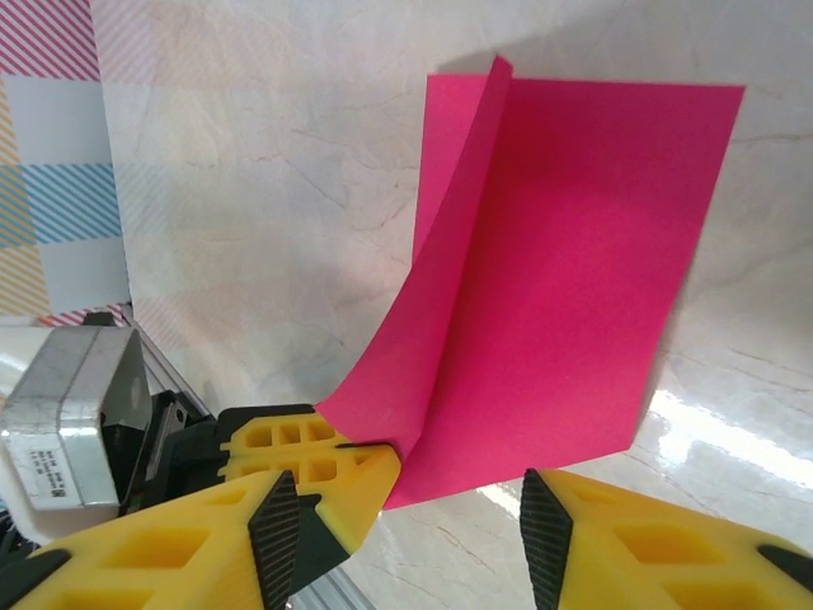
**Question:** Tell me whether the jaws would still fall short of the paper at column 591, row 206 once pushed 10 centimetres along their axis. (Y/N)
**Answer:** N

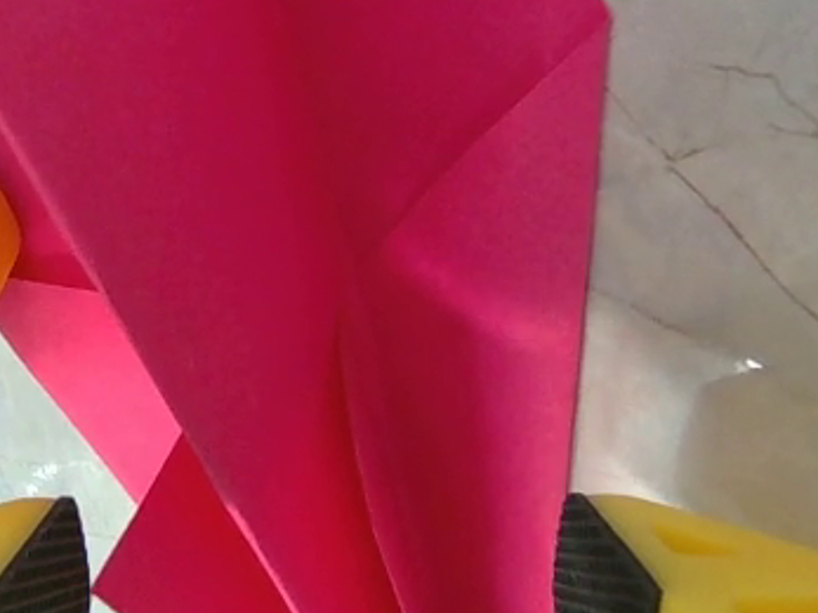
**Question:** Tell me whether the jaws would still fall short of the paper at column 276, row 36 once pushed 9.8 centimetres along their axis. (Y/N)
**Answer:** N

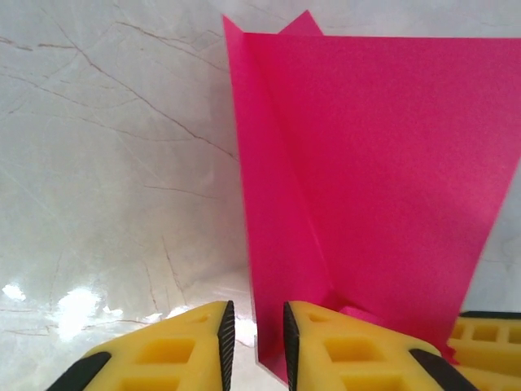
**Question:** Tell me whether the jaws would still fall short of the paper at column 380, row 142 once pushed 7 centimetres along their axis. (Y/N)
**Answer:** N

